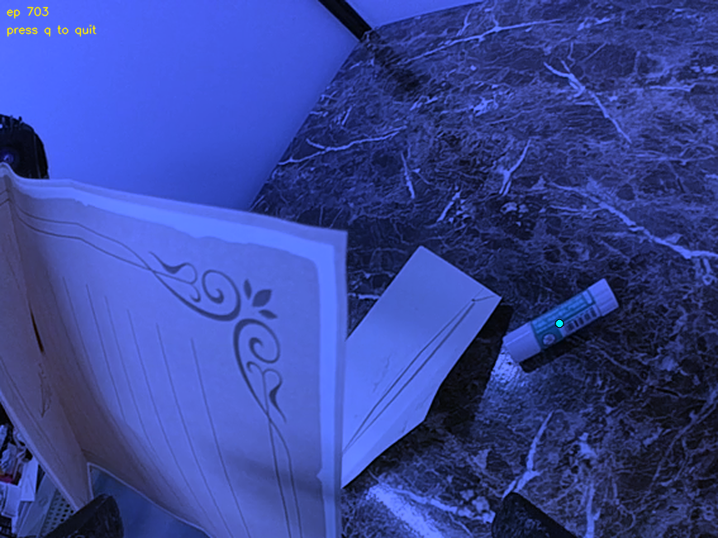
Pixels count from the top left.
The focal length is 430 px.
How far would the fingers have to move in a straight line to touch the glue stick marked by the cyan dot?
25.1 centimeters
